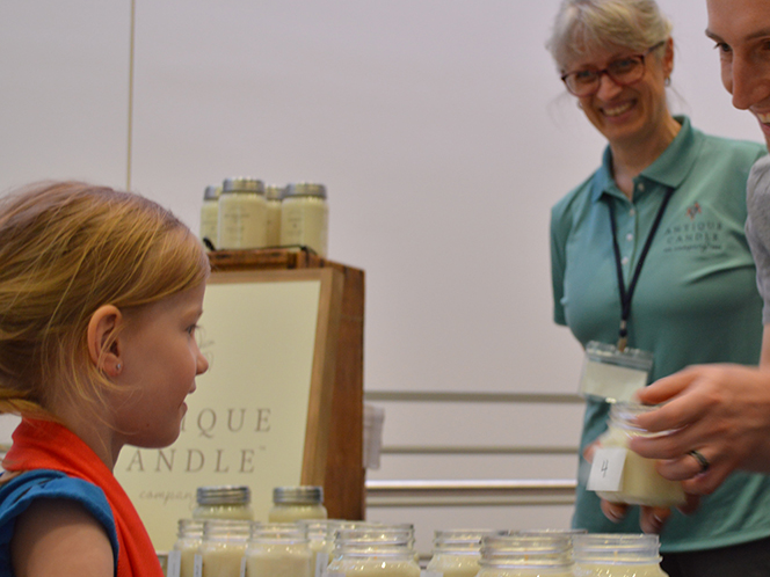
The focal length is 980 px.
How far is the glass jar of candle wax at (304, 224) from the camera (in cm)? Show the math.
Endpoints: (321, 184), (318, 255)
Physical size ~ 16.5 cm
Size in the image = sqrt((321 - 318)**2 + (255 - 184)**2) = 71 px
Distance from the camera = focal length * physical size / size in the image = 980 * 16.5 / 71 = 227.7 cm
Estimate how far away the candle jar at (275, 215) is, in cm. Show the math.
Endpoints: (274, 185), (271, 247)
Physical size ~ 14.7 cm
Size in the image = sqrt((274 - 271)**2 + (247 - 185)**2) = 62 px
Distance from the camera = focal length * physical size / size in the image = 980 * 14.7 / 62 = 232.4 cm
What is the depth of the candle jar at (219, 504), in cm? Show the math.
Endpoints: (192, 512), (252, 512)
Physical size ~ 10.8 cm
Size in the image = 252 - 192 = 60 px
Distance from the camera = focal length * physical size / size in the image = 980 * 10.8 / 60 = 176.4 cm
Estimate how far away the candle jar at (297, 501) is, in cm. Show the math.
Endpoints: (268, 513), (326, 510)
Physical size ~ 10.4 cm
Size in the image = sqrt((326 - 268)**2 + (513 - 510)**2) = 58 px
Distance from the camera = focal length * physical size / size in the image = 980 * 10.4 / 58 = 175.7 cm
